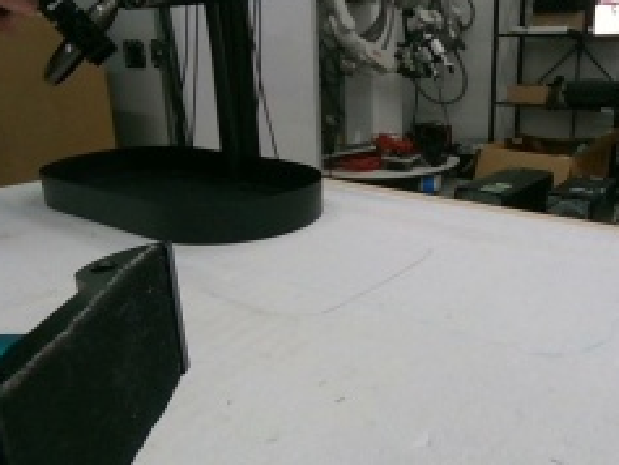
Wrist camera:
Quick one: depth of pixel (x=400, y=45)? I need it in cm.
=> 329.1 cm
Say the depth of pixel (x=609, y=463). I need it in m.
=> 0.176 m
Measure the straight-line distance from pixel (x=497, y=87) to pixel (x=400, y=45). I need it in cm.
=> 66.4 cm
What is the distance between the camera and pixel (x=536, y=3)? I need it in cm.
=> 296.8 cm
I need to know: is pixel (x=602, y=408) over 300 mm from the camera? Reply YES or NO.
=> NO
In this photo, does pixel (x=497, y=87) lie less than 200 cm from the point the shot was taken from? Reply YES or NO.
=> NO
